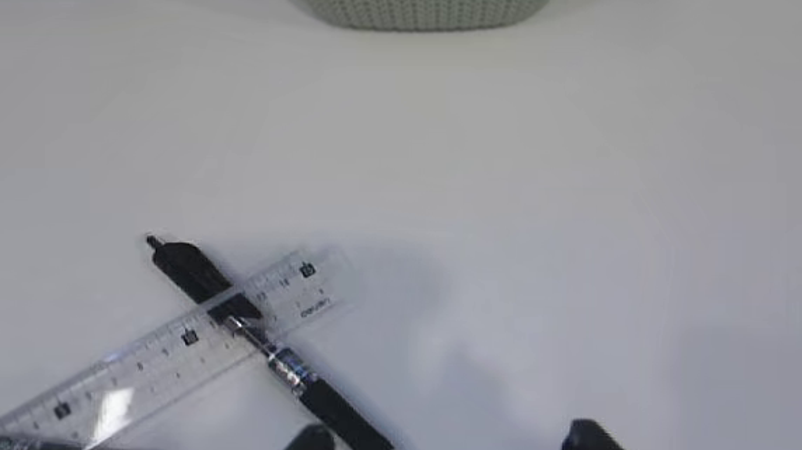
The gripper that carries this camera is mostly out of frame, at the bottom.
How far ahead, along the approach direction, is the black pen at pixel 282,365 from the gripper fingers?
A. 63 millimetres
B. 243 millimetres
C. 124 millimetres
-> C
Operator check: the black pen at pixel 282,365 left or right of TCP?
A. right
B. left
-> B
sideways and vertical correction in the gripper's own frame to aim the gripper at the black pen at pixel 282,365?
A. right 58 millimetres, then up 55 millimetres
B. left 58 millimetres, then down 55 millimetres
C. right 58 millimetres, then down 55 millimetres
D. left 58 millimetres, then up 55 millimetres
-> B
